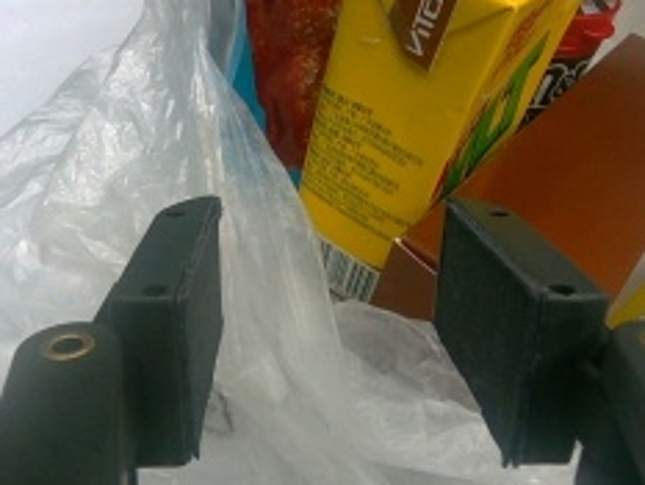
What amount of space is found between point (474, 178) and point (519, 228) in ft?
0.249

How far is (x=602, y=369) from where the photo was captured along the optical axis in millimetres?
77

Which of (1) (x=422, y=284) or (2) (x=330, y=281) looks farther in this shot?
(2) (x=330, y=281)

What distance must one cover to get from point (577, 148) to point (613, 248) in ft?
0.144

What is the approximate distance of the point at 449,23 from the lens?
132 millimetres

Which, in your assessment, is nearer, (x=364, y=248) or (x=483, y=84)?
(x=483, y=84)

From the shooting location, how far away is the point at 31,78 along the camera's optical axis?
262 mm

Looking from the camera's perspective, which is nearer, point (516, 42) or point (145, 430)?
point (145, 430)

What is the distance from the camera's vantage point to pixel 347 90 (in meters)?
0.154

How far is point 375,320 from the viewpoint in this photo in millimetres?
157

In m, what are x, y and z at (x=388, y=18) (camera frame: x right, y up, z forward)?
(0.015, 0.051, 0.138)

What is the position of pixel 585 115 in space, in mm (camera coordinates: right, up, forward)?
(87, 42, 206)

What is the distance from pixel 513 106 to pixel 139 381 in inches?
5.81

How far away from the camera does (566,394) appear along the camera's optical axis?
0.082 metres

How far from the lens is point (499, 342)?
0.287 feet

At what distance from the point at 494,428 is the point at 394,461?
0.216 ft

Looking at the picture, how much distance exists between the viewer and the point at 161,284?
0.078 metres
